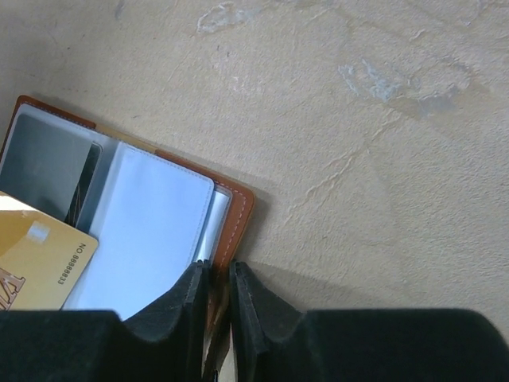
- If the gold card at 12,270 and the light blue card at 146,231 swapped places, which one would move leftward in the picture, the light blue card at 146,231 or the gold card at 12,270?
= the light blue card
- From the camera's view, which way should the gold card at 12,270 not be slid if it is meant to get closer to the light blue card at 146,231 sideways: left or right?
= left
